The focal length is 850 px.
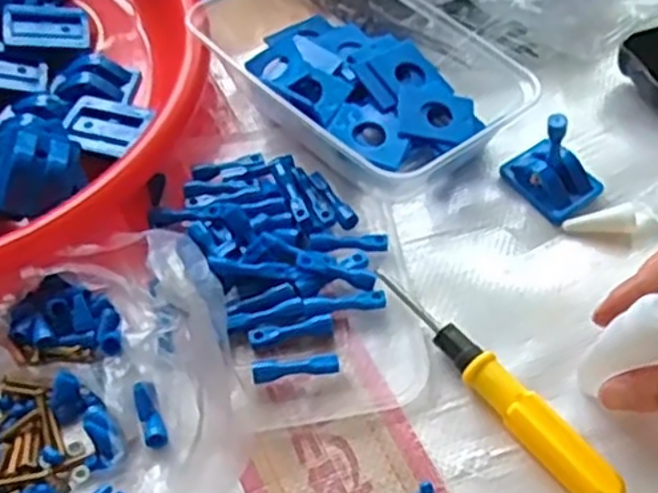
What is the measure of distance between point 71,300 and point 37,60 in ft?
0.56

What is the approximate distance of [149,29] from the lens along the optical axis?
1.633 ft

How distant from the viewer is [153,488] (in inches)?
13.64

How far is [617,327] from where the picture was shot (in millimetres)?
332

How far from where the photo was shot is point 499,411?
357 millimetres

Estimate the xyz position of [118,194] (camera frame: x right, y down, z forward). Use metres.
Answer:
(-0.103, -0.025, 0.425)

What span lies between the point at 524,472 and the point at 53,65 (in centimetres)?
33.5

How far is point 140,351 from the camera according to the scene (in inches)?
14.42

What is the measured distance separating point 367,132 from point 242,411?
179 millimetres

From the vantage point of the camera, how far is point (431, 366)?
1.227ft

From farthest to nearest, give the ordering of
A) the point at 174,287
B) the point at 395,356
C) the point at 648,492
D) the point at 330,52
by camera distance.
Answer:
the point at 330,52 > the point at 395,356 > the point at 648,492 > the point at 174,287

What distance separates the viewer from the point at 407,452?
13.86 inches

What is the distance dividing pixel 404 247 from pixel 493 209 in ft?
0.18

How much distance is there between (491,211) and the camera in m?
0.43

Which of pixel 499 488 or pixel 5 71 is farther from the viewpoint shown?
pixel 5 71

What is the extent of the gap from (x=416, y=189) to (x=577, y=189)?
0.265ft

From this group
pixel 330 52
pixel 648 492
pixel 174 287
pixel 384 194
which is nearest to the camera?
pixel 174 287

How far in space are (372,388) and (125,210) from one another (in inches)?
6.32

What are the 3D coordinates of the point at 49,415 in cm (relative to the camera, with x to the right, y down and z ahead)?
(-11.7, 7.1, 36.3)

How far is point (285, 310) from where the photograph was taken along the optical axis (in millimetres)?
385

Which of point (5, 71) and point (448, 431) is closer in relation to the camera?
point (448, 431)

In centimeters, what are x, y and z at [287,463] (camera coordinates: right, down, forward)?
(-1.7, 9.0, 35.3)

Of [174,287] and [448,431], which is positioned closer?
[174,287]
